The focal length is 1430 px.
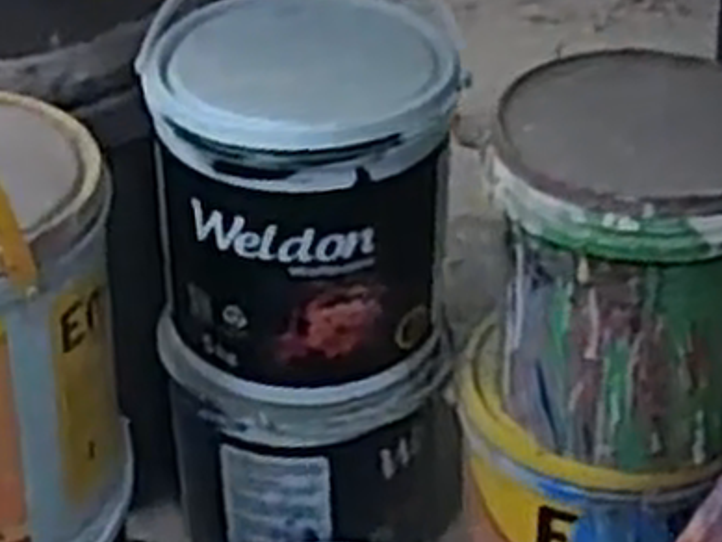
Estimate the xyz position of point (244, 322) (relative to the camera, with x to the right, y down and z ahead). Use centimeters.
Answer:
(-6.8, 2.9, 83.0)

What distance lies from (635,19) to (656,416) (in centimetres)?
99.3

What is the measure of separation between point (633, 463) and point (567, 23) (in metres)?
0.982

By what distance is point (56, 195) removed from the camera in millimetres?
686

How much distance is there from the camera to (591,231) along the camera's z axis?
709 mm

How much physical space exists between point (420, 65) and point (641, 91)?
12.3cm

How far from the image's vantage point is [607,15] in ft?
5.538

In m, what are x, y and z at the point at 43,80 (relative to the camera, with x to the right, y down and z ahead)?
(-0.184, -0.110, 0.813)

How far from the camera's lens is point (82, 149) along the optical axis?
2.415 ft

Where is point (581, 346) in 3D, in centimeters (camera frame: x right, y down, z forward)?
(11.5, 3.9, 75.6)

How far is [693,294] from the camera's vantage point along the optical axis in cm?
72.3

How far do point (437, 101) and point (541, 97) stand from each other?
0.187 feet

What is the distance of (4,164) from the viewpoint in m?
0.717

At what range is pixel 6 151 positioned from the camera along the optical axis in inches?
28.50

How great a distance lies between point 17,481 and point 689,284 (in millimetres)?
356

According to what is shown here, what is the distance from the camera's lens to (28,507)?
2.487 feet

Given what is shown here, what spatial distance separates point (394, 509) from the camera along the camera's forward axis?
963 mm
